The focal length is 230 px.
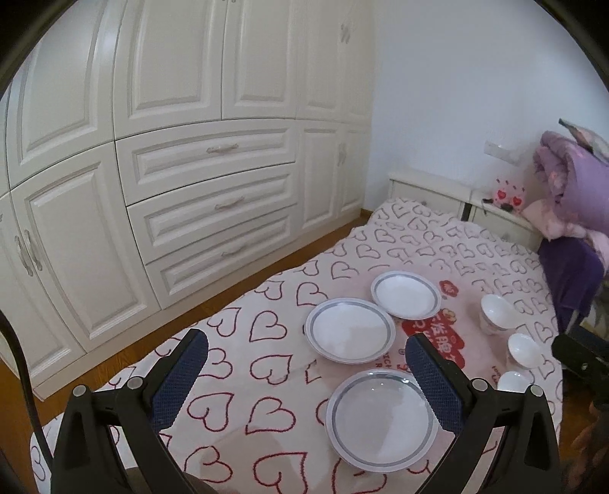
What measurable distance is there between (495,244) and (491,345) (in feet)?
2.036

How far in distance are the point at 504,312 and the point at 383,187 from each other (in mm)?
1200

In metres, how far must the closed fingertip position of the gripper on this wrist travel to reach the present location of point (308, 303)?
0.492

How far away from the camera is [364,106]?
132.9cm

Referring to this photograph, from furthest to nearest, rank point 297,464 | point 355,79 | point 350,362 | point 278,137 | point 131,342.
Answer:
point 355,79 > point 278,137 > point 131,342 > point 350,362 > point 297,464

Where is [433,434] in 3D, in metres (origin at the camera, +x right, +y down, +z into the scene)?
(0.233, 0.318, 0.316)

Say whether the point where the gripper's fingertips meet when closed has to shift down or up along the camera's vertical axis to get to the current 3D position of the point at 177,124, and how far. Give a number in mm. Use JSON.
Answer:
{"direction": "up", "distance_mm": 482}

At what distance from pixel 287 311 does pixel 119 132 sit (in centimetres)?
71.3

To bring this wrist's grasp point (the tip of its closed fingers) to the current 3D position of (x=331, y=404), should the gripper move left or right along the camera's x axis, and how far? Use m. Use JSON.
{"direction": "right", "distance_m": 0.043}

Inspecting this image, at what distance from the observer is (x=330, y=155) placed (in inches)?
50.33

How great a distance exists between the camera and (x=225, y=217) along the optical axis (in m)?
0.915

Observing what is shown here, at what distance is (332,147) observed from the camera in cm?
126.0

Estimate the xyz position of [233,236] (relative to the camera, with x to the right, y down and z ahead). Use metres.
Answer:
(-0.313, -0.113, 0.986)

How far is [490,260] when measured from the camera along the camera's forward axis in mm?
798

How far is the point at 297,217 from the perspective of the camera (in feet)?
4.138

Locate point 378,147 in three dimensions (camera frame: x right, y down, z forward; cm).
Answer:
(47.6, -78.2, 144.5)

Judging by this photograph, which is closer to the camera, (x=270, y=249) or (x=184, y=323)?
(x=184, y=323)

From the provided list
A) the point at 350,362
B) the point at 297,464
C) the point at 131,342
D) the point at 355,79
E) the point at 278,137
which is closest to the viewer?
the point at 297,464

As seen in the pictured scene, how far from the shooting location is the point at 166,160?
63.1 cm

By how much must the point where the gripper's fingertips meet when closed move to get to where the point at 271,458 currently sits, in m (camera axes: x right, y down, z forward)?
(-0.057, 0.279, 0.160)

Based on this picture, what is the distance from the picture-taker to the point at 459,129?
1.086 meters

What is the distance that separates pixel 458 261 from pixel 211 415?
36.17 inches

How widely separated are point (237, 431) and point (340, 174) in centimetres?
141.5

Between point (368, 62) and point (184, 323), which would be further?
point (368, 62)

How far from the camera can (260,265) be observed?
119.0cm

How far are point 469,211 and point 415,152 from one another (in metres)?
0.569
